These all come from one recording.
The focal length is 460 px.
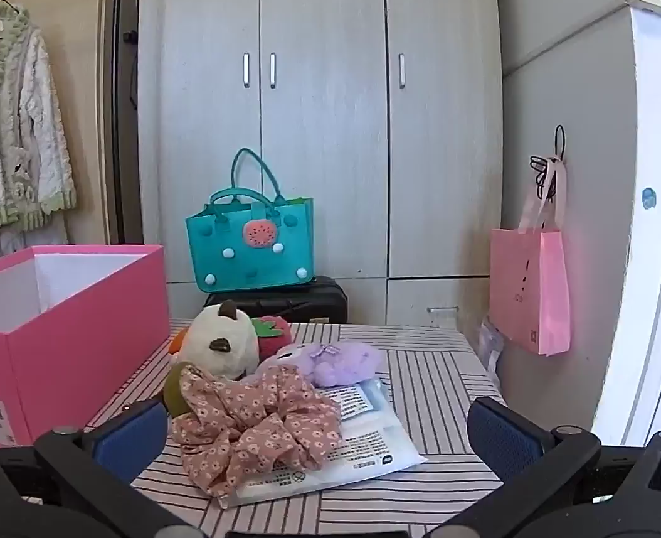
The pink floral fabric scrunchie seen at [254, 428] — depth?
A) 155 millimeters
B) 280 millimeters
B) 280 millimeters
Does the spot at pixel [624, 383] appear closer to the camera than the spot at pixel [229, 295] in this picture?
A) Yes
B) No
A) Yes
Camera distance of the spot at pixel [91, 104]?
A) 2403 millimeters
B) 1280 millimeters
B) 1280 millimeters
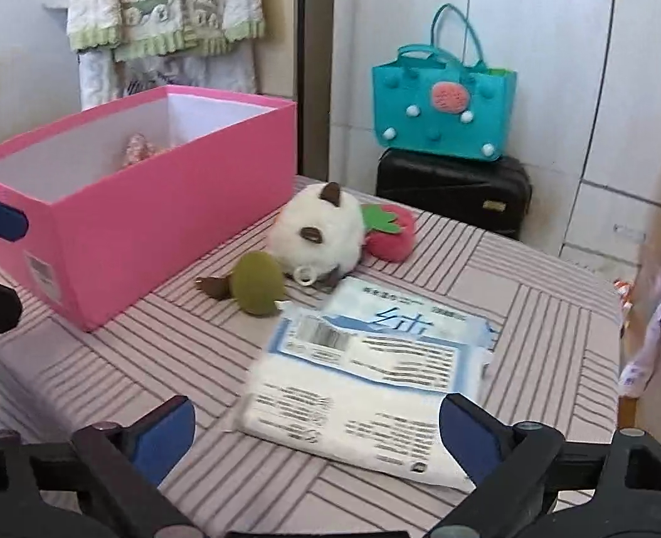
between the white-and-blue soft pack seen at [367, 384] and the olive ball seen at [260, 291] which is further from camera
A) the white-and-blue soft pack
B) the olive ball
B) the olive ball
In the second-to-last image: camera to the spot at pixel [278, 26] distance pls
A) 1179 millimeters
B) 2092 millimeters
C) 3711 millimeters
A) 1179 millimeters
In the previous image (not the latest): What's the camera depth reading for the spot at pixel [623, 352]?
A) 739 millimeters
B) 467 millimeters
A) 739 millimeters
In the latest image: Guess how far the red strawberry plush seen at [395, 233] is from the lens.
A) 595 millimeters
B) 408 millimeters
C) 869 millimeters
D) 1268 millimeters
B) 408 millimeters
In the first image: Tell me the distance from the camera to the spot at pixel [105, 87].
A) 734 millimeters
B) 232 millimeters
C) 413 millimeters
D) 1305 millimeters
D) 1305 millimeters
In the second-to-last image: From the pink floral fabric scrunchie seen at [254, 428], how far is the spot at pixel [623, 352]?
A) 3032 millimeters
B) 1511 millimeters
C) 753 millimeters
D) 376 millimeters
C) 753 millimeters
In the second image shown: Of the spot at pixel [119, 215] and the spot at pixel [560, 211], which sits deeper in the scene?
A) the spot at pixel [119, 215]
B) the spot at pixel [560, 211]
B) the spot at pixel [560, 211]
